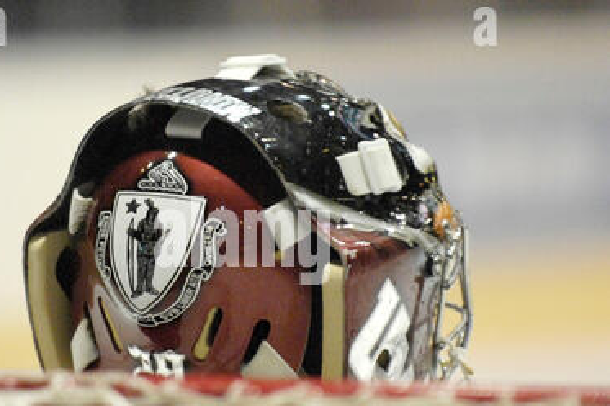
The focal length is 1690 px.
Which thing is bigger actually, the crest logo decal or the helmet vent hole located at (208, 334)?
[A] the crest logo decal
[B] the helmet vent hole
[A] the crest logo decal
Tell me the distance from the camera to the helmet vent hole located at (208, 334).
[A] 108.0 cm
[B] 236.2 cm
[A] 108.0 cm
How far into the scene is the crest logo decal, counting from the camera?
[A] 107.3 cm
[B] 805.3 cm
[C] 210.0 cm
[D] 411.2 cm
[A] 107.3 cm
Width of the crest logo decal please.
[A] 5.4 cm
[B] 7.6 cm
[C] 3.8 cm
[B] 7.6 cm
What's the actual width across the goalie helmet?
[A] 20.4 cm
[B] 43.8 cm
[A] 20.4 cm
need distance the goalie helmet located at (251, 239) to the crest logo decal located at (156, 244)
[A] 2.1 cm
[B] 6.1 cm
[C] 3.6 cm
[B] 6.1 cm
